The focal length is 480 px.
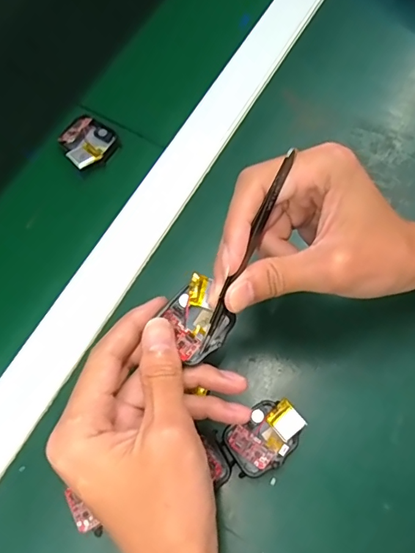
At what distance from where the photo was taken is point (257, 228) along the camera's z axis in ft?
0.81

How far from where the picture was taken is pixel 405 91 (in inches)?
16.59

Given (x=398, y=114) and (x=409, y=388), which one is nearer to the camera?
(x=409, y=388)

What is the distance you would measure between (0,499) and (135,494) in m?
0.14

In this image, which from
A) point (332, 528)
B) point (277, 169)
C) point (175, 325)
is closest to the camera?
point (277, 169)

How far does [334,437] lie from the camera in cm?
31.4

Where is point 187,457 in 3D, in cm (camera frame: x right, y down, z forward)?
(-0.9, 8.4, 22.0)

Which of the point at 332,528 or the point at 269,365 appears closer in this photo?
the point at 332,528

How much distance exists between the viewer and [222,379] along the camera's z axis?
267mm

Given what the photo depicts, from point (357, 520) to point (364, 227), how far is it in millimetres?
191

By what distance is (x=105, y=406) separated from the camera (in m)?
0.24

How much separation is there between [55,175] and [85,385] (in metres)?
0.23

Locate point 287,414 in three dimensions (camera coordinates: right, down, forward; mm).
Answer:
(52, 90, 307)

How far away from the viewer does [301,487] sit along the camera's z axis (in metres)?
0.31

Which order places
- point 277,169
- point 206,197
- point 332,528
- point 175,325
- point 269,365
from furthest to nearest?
1. point 206,197
2. point 269,365
3. point 332,528
4. point 175,325
5. point 277,169

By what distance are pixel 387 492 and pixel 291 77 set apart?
1.129 feet

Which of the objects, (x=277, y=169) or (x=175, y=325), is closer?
(x=277, y=169)

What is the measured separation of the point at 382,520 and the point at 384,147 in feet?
0.95

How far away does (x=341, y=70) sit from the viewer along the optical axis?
43.0 centimetres

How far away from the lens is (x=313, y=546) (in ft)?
0.97

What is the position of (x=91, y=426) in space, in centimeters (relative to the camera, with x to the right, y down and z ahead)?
(-5.4, 7.0, 22.6)

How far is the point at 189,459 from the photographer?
0.22 m
